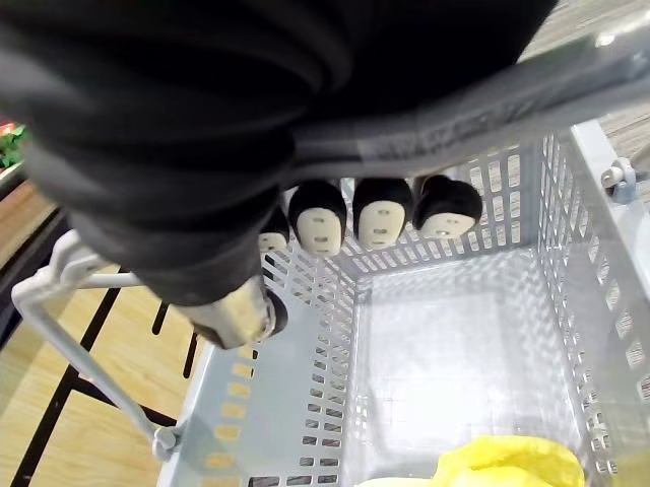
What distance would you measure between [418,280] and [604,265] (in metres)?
0.245

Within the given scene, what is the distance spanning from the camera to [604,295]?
14.9 cm

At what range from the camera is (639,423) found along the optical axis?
131mm

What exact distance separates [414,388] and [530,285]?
0.160 m

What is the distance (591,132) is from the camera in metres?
0.148

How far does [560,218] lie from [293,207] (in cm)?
21.9

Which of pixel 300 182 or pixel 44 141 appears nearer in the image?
pixel 44 141

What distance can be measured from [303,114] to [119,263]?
1.93 inches

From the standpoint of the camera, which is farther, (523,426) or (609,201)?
(523,426)

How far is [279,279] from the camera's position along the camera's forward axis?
295 mm

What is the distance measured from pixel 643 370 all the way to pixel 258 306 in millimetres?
154

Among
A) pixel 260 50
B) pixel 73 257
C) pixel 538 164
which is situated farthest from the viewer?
pixel 538 164

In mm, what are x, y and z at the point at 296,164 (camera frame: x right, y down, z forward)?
(-5, -22, 73)

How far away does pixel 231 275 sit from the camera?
0.072m

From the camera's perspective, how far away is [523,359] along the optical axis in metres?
0.294

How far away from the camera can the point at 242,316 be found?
0.087 meters

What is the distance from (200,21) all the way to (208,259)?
40mm

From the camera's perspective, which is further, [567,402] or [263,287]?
[567,402]

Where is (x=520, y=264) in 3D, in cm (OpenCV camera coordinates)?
(21.8, 0.9, 32.9)

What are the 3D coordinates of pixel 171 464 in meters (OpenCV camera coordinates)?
(-0.090, 0.129, 0.189)

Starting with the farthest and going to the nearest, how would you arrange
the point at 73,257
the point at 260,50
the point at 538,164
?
the point at 538,164 → the point at 73,257 → the point at 260,50

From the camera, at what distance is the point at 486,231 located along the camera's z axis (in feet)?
1.081

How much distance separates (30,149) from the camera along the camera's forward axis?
0.049 metres
